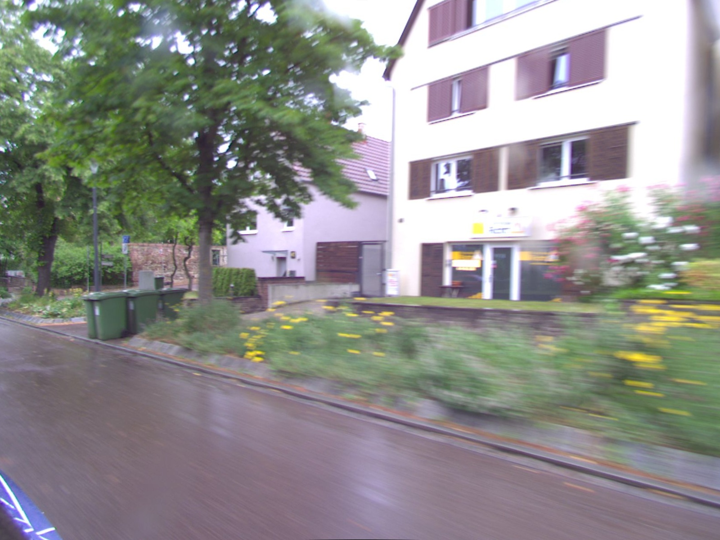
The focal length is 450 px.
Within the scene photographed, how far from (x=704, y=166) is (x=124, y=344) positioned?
16.2 metres

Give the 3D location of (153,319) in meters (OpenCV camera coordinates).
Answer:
(-4.73, 1.11, 10.34)

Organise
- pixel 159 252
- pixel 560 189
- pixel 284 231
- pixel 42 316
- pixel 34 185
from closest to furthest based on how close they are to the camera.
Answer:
pixel 560 189
pixel 42 316
pixel 34 185
pixel 284 231
pixel 159 252

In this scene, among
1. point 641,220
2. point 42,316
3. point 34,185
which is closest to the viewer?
point 641,220

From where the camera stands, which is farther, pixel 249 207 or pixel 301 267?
pixel 301 267

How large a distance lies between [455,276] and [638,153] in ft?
20.8

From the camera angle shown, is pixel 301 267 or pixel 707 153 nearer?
pixel 707 153

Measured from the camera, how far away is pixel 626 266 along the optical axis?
917cm

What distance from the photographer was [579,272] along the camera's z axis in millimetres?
10523

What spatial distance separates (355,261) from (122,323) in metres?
10.3

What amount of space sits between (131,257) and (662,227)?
107ft

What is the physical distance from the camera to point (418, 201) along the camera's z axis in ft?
52.8

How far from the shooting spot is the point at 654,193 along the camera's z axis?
8954 millimetres

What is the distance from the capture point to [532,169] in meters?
13.2

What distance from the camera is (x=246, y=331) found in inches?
324

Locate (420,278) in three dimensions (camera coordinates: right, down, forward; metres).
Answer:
(2.18, 0.30, 16.01)

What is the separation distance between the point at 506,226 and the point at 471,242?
1400 mm

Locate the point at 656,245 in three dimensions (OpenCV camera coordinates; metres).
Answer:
(5.59, -0.46, 8.39)

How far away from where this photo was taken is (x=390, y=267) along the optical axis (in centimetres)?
1697

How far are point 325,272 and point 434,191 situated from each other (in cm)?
698

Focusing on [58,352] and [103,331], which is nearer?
[58,352]

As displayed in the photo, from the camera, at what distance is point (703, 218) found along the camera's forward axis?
917 centimetres

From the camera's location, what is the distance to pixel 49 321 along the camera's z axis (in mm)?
14190
